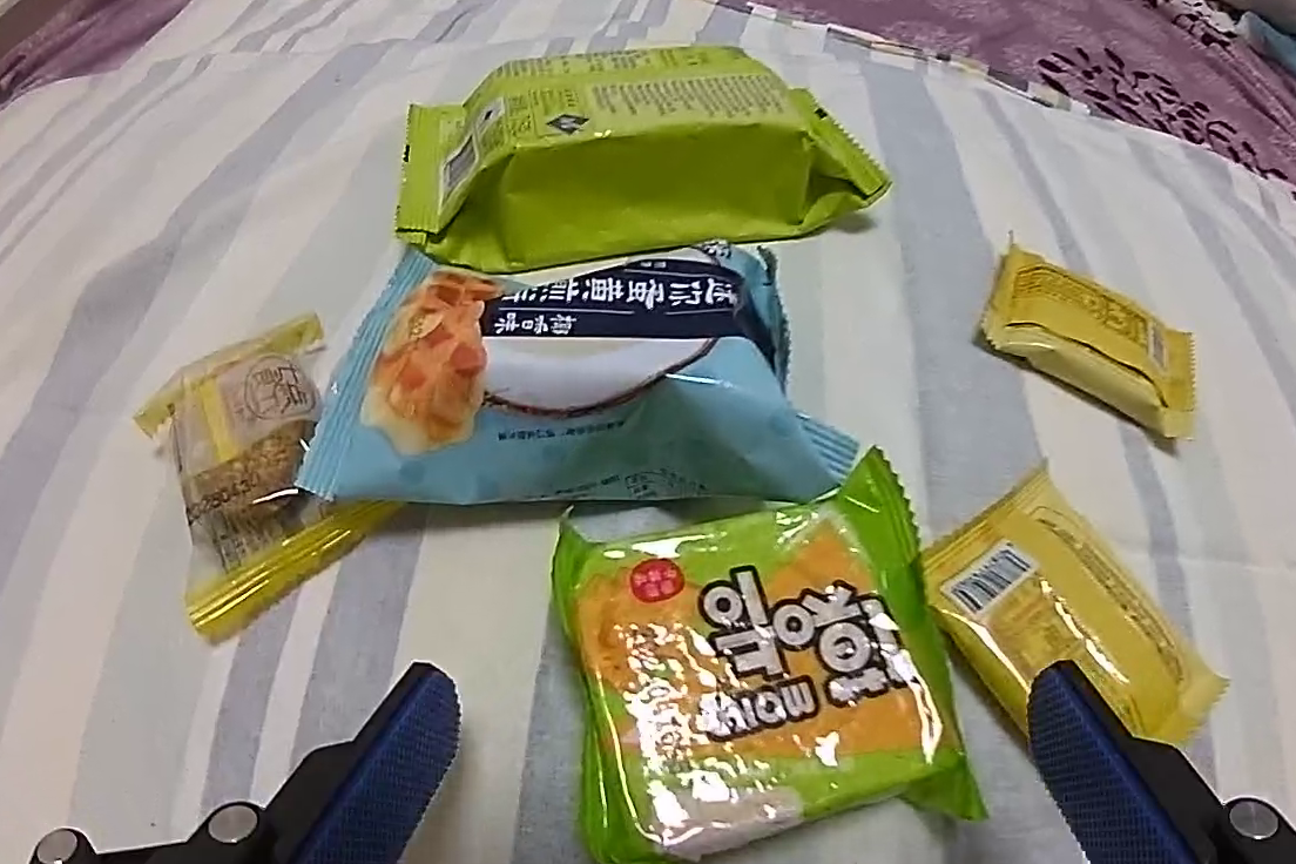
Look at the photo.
[request] The long blue snack packet located at (629, 382) less wide than 4 inches? Reply YES or NO.
[reply] YES.
[request] Camera distance of the tan packet located at (1073, 328)? Answer in a sentence.
[reply] The distance from the camera to the tan packet located at (1073, 328) comes out to 7.8 inches.
[request] Range to the long blue snack packet located at (629, 382)? Answer in a sentence.
[reply] The long blue snack packet located at (629, 382) is at a depth of 5.1 inches.
[request] distance camera the green pack located at (611, 153)
Answer in a sentence.
[reply] Measured from the camera, the green pack located at (611, 153) is 7.3 inches away.
